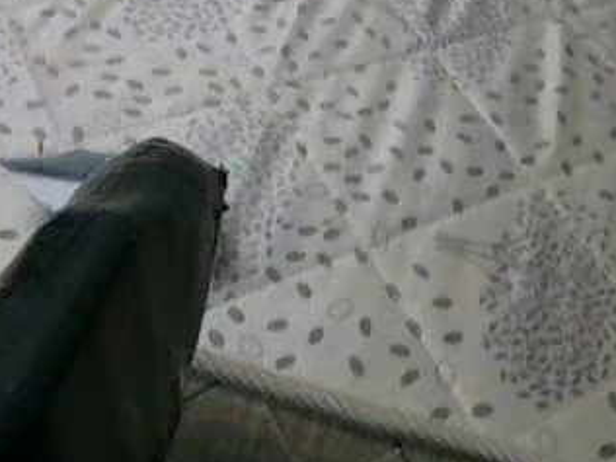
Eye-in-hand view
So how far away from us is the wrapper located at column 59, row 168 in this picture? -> 37.0 cm
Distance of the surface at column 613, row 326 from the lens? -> 35.5 cm
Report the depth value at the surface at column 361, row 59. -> 43.0 cm
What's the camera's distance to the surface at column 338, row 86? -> 41.8 cm
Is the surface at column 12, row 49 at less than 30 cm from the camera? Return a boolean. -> false
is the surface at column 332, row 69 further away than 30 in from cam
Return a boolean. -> false
